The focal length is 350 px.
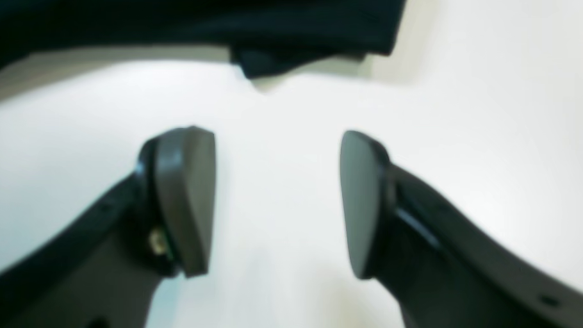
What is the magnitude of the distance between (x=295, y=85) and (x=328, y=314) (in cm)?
12.6

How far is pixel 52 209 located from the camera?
7.29 inches

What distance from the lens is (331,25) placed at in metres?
0.188

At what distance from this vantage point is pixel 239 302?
0.183 metres

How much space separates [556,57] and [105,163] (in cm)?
25.7

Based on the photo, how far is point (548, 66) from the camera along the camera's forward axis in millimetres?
203

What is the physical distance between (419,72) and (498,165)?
0.220ft

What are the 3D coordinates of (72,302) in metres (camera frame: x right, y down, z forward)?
(-0.038, 0.024, 0.058)

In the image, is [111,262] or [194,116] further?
[194,116]

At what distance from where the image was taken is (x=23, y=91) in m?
0.190

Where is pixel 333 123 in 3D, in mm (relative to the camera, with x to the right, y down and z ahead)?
(23, -22, 196)

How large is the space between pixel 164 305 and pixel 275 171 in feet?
0.307

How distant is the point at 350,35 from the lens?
0.612ft

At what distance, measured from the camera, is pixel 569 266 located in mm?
196

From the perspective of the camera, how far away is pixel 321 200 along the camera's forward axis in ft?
0.626

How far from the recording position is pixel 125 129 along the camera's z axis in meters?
0.191

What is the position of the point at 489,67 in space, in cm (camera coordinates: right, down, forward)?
(10.9, -5.3, 20.2)

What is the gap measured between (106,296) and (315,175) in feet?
0.446

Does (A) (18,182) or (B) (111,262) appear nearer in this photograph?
(B) (111,262)

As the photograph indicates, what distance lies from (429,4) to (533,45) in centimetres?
6.2
